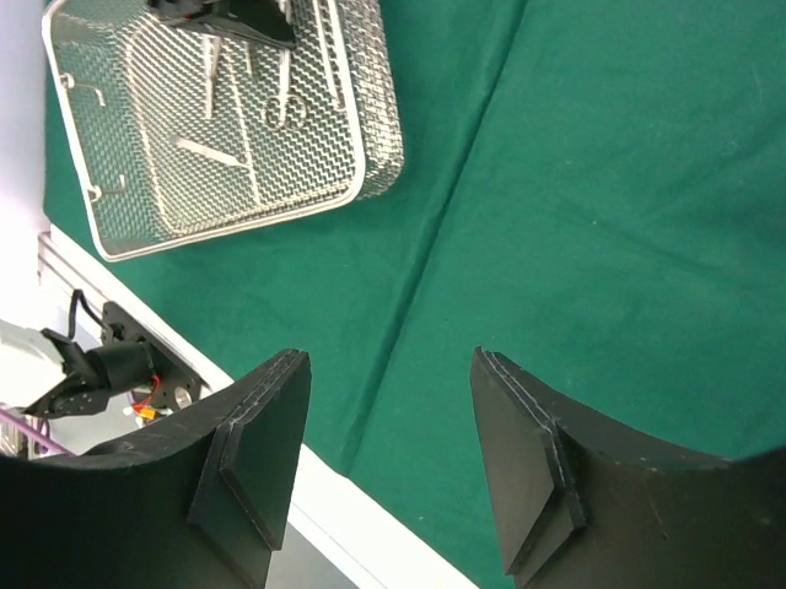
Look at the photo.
Work out how far the gripper fingertips are from the scissors @ [285, 111]. Tell me briefly.
=> Something like 318mm.
